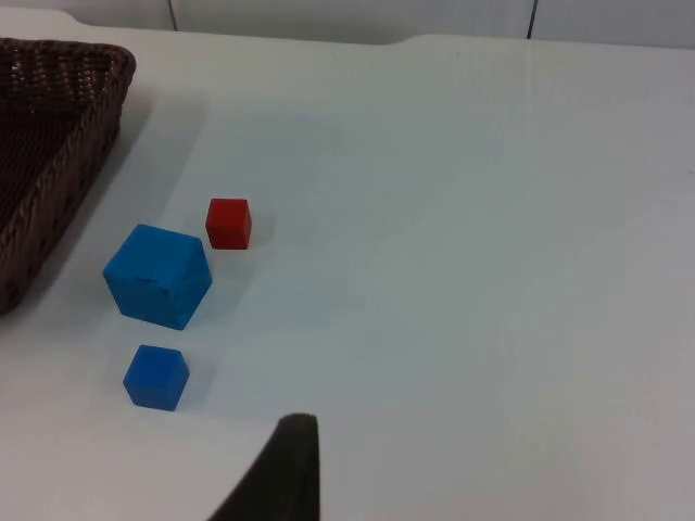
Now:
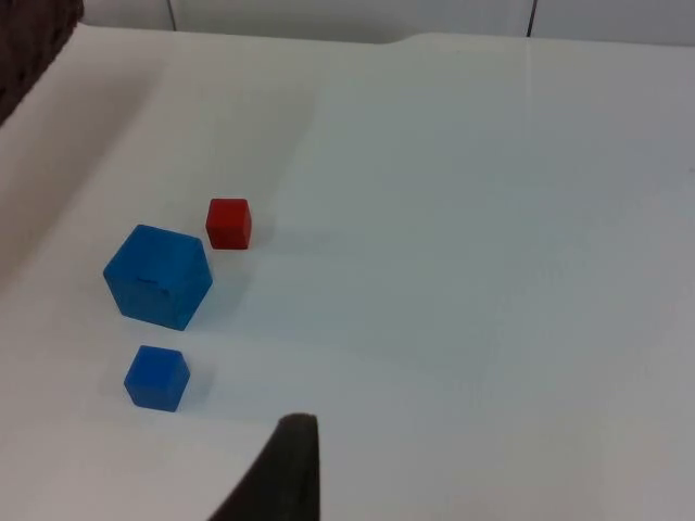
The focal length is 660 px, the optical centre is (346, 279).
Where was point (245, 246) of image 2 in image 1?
[245, 246]
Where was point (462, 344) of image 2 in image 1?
[460, 344]
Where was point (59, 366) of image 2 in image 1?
[58, 365]
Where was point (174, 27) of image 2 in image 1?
[174, 27]
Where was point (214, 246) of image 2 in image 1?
[214, 246]
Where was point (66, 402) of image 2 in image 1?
[66, 400]
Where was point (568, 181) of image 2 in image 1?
[568, 182]
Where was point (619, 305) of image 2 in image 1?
[618, 306]
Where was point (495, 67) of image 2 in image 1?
[496, 68]
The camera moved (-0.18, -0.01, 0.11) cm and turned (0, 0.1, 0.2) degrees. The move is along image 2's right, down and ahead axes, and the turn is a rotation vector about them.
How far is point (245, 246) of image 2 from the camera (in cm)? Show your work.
In image 1: (245, 246)
Lens distortion: small
Corrected for the turn = (245, 246) rotated by (0, -0.1, -0.2) degrees = (244, 246)
Shift in x = 244 − 245 = -1 px, too small to triangulate
Depth ≈ 53.8 cm
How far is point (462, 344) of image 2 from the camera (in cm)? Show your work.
In image 1: (460, 344)
Lens distortion: small
Corrected for the turn = (460, 344) rotated by (0, -0.1, -0.2) degrees = (459, 344)
Shift in x = 459 − 462 = -3 px, too small to triangulate
Depth ≈ 47.8 cm
